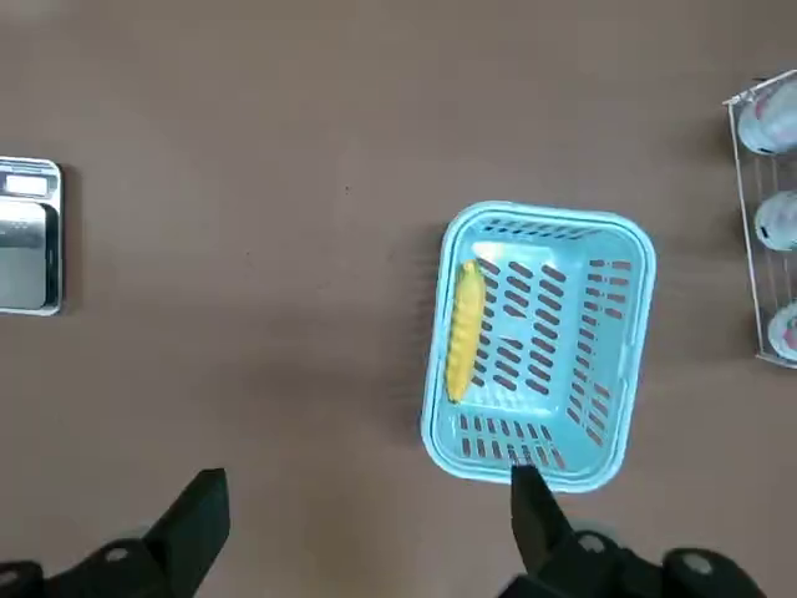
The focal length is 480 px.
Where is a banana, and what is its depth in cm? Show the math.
Location: (466, 333)
Edge pixels: (455, 402), (475, 259)
Span in the image = √((475 - 455)² + (402 - 259)²) = 144 px
Physical span ≈ 18.0 cm
Depth = focal length · physical span / span in the image = 480 · 18.0 / 144 = 60.0 cm
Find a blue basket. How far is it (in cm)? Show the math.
Location: (631, 338)
Edge pixels: (431, 331), (640, 360)
Span in the image = √((640 - 431)² + (360 - 331)²) = 211 px
Physical span ≈ 20.2 cm
Depth = focal length · physical span / span in the image = 480 · 20.2 / 211 = 46.0 cm
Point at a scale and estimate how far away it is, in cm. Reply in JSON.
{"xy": [31, 237], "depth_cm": 62.7}
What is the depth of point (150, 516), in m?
0.684
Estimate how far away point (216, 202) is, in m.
0.628
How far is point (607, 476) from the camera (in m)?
0.474
